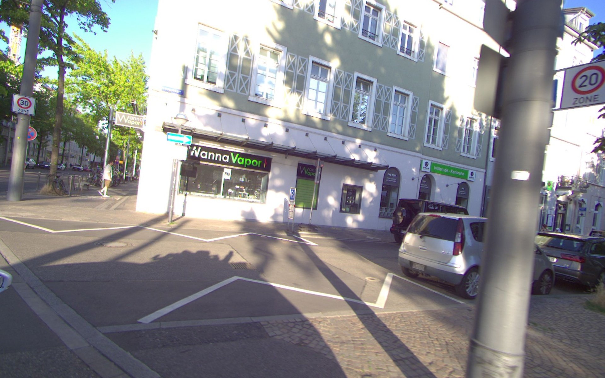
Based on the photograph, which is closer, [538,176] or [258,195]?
[538,176]

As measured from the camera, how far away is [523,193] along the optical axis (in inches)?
79.3

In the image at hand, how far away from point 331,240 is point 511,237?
10085 millimetres

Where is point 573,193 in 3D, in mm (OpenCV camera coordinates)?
(22061, -298, 25435)

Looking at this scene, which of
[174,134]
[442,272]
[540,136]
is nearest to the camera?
[540,136]

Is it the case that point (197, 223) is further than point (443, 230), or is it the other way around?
point (197, 223)

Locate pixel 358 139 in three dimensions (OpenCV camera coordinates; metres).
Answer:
(2.86, -2.91, 16.22)

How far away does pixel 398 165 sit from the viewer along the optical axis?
57.6 feet

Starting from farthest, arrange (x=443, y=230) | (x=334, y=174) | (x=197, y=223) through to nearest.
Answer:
(x=334, y=174)
(x=197, y=223)
(x=443, y=230)

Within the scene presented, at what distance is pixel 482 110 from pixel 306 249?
24.6 feet

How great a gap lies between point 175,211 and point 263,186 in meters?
4.04

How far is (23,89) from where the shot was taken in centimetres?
4028

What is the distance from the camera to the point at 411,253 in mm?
6680

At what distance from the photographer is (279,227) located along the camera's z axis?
13.3 meters

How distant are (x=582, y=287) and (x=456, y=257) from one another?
617 centimetres

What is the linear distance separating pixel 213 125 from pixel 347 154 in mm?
6754

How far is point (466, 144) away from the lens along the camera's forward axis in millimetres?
20513

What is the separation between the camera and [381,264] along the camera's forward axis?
8272mm

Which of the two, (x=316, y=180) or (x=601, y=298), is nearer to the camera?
(x=601, y=298)

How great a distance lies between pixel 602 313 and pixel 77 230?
11299mm

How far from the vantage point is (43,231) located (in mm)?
7136

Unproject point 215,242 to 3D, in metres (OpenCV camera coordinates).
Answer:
(-2.49, 1.20, 8.70)

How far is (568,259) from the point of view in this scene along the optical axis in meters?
7.86
